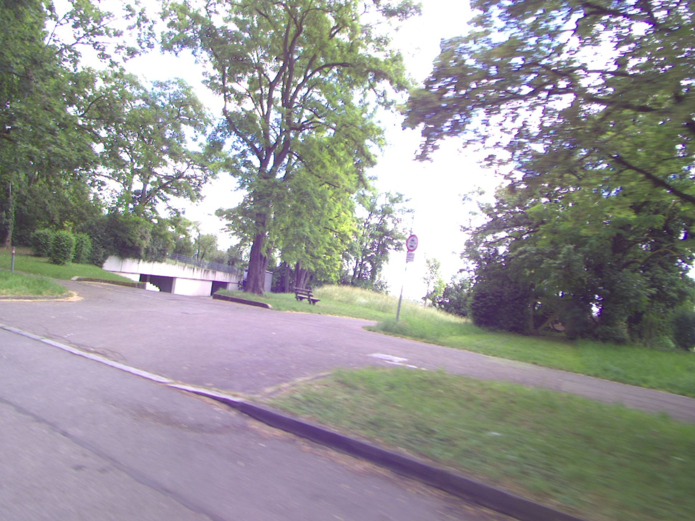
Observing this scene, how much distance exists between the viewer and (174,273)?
42.1 m

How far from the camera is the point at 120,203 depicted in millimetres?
30256

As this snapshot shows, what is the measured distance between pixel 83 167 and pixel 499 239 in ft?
59.2

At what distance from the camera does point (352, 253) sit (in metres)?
51.3

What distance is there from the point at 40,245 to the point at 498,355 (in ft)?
89.9

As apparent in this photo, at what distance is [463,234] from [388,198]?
42.4 meters

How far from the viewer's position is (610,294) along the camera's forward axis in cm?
1695

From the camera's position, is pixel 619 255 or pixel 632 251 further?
pixel 632 251

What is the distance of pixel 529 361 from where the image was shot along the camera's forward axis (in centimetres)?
1114

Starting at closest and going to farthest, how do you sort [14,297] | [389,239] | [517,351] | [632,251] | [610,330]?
1. [14,297]
2. [517,351]
3. [610,330]
4. [632,251]
5. [389,239]

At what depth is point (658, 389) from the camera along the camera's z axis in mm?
9945

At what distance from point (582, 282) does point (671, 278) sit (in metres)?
8.13

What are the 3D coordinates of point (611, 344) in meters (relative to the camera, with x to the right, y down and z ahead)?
(9.34, 2.89, 15.65)

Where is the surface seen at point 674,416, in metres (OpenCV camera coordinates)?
(4.65, 2.14, 6.31)

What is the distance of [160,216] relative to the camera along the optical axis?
3985 centimetres

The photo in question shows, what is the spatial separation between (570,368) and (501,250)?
13084 millimetres

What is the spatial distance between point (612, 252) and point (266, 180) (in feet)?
47.0

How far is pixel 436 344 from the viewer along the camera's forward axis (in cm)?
1200

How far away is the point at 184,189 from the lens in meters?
35.4

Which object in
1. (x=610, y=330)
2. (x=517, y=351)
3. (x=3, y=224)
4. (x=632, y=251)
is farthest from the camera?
(x=3, y=224)

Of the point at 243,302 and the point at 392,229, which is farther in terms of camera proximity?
the point at 392,229

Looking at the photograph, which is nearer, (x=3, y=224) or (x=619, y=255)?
(x=619, y=255)

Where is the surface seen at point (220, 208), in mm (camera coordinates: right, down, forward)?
(-9277, -3656, 30813)
